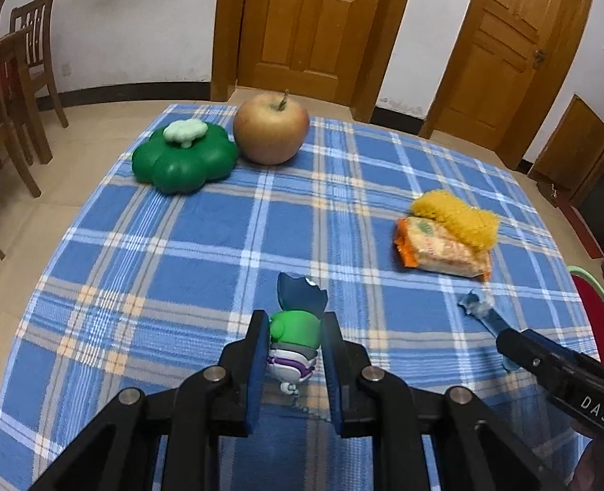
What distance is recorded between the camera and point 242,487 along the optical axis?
100 mm

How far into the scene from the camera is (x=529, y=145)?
1649mm

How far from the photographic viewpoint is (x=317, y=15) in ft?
4.313

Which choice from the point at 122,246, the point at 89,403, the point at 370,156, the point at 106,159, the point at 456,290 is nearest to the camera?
the point at 89,403

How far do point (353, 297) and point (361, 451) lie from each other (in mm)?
98

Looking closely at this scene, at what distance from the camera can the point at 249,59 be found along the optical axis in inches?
61.90

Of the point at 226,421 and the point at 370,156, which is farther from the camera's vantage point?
the point at 370,156

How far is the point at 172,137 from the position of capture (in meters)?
0.210

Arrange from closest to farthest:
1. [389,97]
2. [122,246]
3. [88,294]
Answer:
1. [88,294]
2. [122,246]
3. [389,97]

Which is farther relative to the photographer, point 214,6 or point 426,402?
point 214,6

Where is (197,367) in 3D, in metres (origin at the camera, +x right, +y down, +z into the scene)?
(-0.056, 0.066, 0.137)

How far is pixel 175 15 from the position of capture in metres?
1.075

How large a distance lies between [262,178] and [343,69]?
172.1 cm

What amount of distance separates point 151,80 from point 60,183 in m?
0.884

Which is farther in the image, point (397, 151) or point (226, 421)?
point (397, 151)

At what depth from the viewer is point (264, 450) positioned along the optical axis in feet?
0.380

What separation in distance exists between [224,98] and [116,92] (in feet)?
2.496

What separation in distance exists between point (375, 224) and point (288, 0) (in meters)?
1.774

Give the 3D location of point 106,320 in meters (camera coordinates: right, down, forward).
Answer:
(-0.117, 0.045, 0.140)

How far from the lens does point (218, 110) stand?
0.327 meters

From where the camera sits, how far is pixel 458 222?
0.209m

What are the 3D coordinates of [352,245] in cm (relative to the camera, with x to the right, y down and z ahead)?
(3.8, 0.0, 21.4)

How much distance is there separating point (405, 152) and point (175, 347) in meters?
0.327
